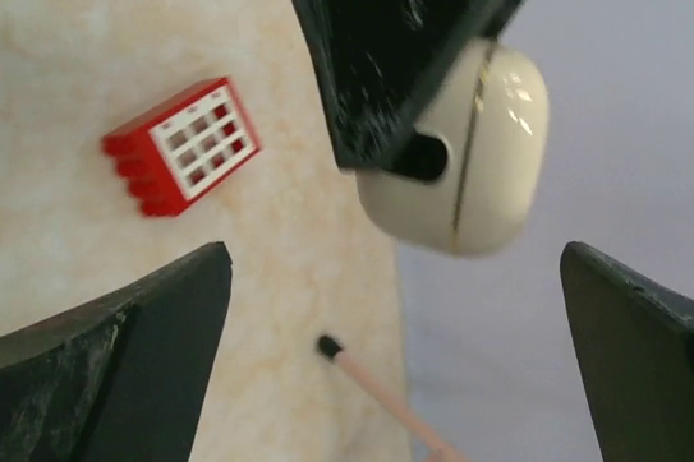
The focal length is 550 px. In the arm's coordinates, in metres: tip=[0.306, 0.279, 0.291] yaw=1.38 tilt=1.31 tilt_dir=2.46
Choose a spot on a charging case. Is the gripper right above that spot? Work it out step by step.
Charging case: at (449, 201)
Spot straight below the gripper: (396, 255)
Gap right in the picture ≈ -0.017 m, after correcting for the viewing angle (in raw pixels, the point is right of the landing spot)
Gap up in the picture ≈ 0.012 m
Picture right, in the arm's axes = (cos(yaw), sin(yaw)) = (cos(1.38), sin(1.38)) = (0.190, 0.982)
Picture up, in the arm's axes = (-sin(yaw), cos(yaw)) = (-0.982, 0.190)
Move = gap right * picture right + gap up * picture up = -0.017 * (0.190, 0.982) + 0.012 * (-0.982, 0.190) = (-0.015, -0.014) m
Goal = tip + move = (0.306, 0.279) + (-0.015, -0.014) = (0.291, 0.265) m
Distance to move = sqrt((-0.015)^2 + (-0.014)^2) = 0.021 m
Lined up (within 0.02 m)? 0.021 >= 0.02, so no
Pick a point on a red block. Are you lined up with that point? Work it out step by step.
Red block: at (189, 141)
Spot straight below the gripper: (396, 255)
Gap right in the picture ≈ 0.120 m, after correcting for the viewing angle (in raw pixels, the point is left of the landing spot)
Gap up in the picture ≈ 0.081 m
Picture right, in the arm's axes = (cos(yaw), sin(yaw)) = (cos(1.38), sin(1.38)) = (0.190, 0.982)
Picture up, in the arm's axes = (-sin(yaw), cos(yaw)) = (-0.982, 0.190)
Move = gap right * picture right + gap up * picture up = 0.120 * (0.190, 0.982) + 0.081 * (-0.982, 0.190) = (-0.057, 0.133) m
Goal = tip + move = (0.306, 0.279) + (-0.057, 0.133) = (0.249, 0.412) m
Distance to move = sqrt((-0.057)^2 + 0.133^2) = 0.145 m
Lined up (within 0.02 m)? 0.145 >= 0.02, so no
